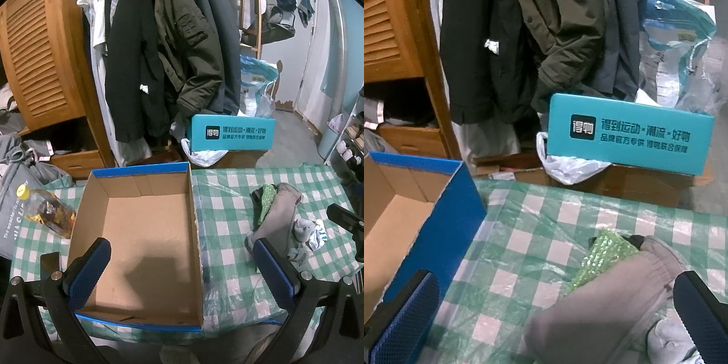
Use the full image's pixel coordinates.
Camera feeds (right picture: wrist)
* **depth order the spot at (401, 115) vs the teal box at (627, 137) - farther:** The spot at (401, 115)
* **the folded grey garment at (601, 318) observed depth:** 28.7 cm
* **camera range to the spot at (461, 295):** 34.4 cm
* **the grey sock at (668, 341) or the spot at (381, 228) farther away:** The spot at (381, 228)
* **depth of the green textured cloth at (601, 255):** 33.3 cm
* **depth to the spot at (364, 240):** 43.4 cm
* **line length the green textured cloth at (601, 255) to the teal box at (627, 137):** 30.6 cm
